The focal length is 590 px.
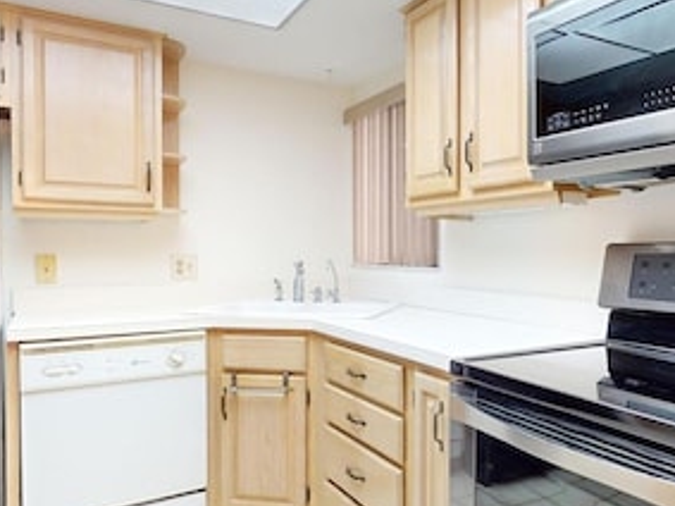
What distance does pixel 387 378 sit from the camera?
1747mm

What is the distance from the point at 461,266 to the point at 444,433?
40.2 inches

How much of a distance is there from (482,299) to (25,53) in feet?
6.49

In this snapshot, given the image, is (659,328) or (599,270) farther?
(599,270)

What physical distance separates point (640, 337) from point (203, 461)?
1.72 m

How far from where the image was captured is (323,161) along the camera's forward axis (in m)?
3.30

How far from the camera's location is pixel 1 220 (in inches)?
103

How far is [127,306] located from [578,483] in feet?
7.46

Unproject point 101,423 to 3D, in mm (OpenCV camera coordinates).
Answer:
(-831, 620, 2246)

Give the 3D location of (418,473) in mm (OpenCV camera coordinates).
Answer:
(235, 611, 1600)

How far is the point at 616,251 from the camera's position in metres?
1.54

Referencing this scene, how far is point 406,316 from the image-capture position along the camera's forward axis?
2350 mm

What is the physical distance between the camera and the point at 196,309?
2.92m

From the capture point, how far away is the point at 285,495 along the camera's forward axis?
2323 millimetres

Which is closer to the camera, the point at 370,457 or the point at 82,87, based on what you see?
the point at 370,457

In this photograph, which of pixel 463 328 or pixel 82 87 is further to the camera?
pixel 82 87

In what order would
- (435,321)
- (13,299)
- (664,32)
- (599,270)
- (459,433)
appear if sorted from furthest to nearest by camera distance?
(13,299), (435,321), (599,270), (459,433), (664,32)

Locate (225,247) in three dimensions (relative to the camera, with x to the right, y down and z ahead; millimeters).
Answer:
(-540, -27, 3077)

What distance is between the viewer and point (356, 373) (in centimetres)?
193

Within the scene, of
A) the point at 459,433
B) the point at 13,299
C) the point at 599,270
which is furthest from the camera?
the point at 13,299

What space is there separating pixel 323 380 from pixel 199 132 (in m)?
1.47

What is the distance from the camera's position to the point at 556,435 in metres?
1.07

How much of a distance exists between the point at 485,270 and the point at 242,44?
1490 mm
